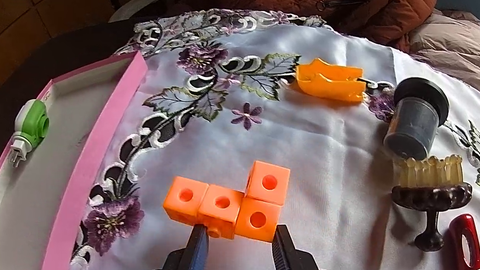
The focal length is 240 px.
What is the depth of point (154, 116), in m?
0.222
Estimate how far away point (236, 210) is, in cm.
11.5
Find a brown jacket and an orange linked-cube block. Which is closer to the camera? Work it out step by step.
Brown jacket: at (381, 6), depth ≈ 36.1 cm
Orange linked-cube block: at (267, 181), depth ≈ 12.0 cm
Comparison: 12.0 < 36.1
Answer: orange linked-cube block
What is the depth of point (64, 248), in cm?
13.9
